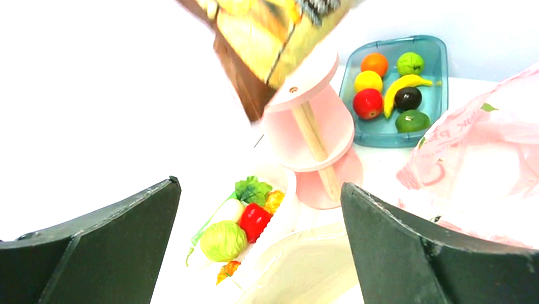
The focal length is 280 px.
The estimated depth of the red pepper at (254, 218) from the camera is 63.7 cm.
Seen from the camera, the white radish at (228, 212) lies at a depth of 67.8 cm.
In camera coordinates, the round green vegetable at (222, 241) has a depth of 57.0 cm.
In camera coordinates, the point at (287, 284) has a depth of 40.2 cm.
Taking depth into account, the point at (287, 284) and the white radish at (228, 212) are 30.8 cm apart.
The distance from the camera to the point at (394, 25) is 77.3 cm.
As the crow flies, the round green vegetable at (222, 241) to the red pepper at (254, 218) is 9.7 cm.
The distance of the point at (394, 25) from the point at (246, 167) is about 58.4 cm.
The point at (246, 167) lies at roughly 74.5 cm from the camera.
